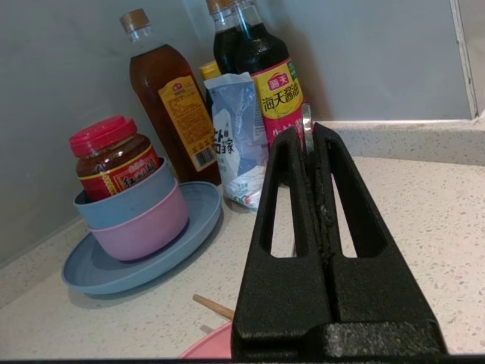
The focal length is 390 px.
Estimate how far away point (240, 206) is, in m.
0.505
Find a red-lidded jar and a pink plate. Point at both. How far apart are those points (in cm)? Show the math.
Red-lidded jar: pixel (115, 152), depth ~ 42.3 cm
Pink plate: pixel (205, 346), depth ~ 29.9 cm
Offset in the image plane ~ 19.3 cm
Depth offset = 42.3 - 29.9 = 12.4 cm
Distance = sqrt(offset in the image plane**2 + depth offset**2) = sqrt(19.3**2 + 12.4**2) = 22.9 cm
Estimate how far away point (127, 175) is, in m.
0.424
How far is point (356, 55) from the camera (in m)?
0.450
